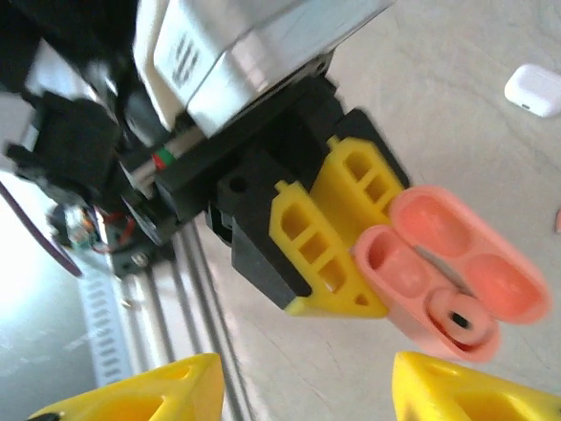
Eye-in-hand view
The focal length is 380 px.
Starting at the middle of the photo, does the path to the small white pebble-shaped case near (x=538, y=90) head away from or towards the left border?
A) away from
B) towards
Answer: A
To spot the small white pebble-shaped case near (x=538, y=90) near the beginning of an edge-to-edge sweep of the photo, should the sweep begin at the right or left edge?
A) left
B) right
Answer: B
